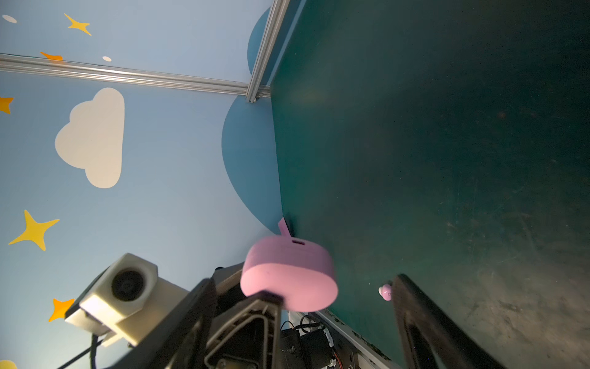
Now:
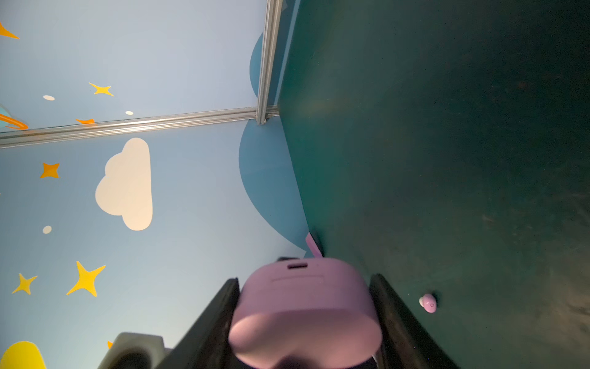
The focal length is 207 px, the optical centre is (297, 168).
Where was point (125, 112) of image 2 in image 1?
[102, 56]
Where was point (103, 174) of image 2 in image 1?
[67, 120]
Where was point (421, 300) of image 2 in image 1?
[380, 289]
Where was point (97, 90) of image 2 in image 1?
[72, 24]
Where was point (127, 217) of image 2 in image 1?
[91, 171]
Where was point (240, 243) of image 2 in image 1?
[212, 218]
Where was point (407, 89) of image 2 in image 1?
[403, 98]
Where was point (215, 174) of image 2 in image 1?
[195, 144]
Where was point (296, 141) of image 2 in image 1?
[284, 127]
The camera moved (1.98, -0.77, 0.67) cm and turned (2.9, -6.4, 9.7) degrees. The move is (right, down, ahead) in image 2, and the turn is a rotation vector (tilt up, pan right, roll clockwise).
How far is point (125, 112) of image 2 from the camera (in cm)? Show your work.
In image 1: (102, 56)
Lens distortion: small, but non-square pixels can throw off triangulation
Estimated depth ≈ 69.0 cm
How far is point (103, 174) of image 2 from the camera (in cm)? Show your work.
In image 1: (67, 120)
Lens distortion: small
With the camera's turn undone = (67, 120) rotated by (-2.9, 6.4, -9.7) degrees = (111, 168)
Shift in x = 111 − 103 = 8 px, too small to triangulate
Estimated depth ≈ 68.3 cm
